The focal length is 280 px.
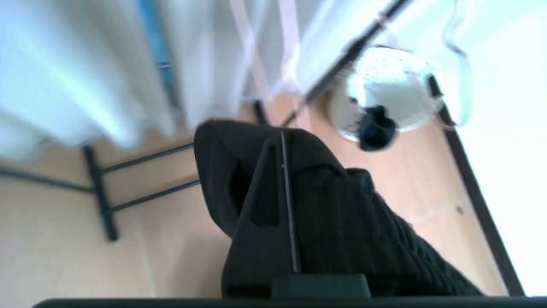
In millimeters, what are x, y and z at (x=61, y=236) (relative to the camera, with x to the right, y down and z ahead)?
(-785, 314, 1050)

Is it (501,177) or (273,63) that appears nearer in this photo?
(273,63)

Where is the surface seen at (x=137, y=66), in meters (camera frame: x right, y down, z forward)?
(-0.317, -0.207, 0.667)

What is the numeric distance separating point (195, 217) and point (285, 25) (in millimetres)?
816

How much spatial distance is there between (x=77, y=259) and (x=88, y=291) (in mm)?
123

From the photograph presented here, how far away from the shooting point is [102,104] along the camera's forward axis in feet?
2.55

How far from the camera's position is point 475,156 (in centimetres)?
142.5

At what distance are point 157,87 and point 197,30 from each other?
0.22 metres

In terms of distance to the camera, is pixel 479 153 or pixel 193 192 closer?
pixel 193 192

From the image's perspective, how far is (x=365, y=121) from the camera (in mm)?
1069

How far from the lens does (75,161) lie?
110.3 centimetres

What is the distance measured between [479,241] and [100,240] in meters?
1.79

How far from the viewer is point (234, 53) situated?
29.59 inches

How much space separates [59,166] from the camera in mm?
1091

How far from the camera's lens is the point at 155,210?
1139mm

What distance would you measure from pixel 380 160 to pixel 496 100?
0.56 meters

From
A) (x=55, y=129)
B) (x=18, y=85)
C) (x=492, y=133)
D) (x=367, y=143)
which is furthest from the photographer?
(x=492, y=133)

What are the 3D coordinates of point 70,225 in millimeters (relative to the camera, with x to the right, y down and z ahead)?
(-763, 276, 1064)

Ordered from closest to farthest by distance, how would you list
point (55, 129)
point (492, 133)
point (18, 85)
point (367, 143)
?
point (18, 85)
point (55, 129)
point (367, 143)
point (492, 133)

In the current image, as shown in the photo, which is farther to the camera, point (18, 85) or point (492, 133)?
point (492, 133)

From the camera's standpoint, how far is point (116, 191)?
112.0cm

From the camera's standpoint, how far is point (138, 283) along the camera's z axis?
3.511 ft

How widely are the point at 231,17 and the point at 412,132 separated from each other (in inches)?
48.89
